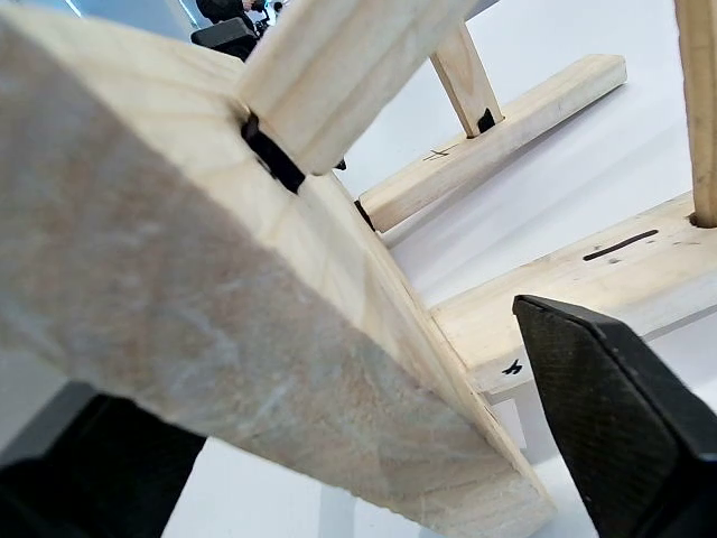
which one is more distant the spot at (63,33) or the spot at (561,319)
spot at (561,319)

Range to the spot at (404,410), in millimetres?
61

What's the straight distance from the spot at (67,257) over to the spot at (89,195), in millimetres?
7

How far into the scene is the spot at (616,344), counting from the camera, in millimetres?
61

